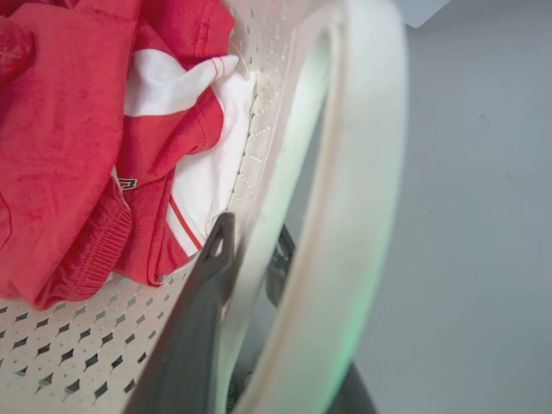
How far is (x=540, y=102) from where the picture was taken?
17.25 inches

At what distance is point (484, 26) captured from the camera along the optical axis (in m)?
0.429

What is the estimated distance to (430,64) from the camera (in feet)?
1.386

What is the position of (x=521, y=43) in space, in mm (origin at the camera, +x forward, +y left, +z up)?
(436, -359, 239)

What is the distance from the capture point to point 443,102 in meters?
0.418

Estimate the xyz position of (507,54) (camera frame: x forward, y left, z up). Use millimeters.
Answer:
(433, -335, 221)

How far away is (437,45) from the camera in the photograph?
42.3 cm

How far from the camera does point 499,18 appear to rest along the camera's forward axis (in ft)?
1.415

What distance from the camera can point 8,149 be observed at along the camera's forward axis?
147mm

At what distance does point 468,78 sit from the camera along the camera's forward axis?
425mm

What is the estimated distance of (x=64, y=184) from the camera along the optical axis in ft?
0.491
